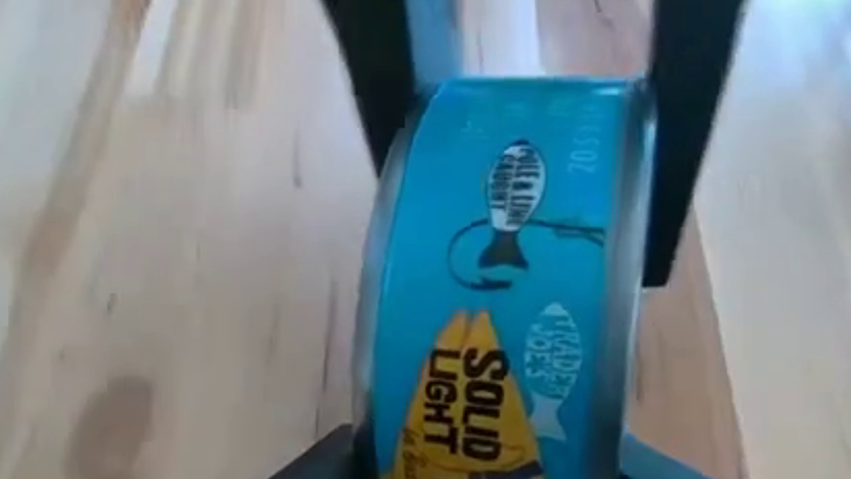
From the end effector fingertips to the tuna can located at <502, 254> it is 4 centimetres.
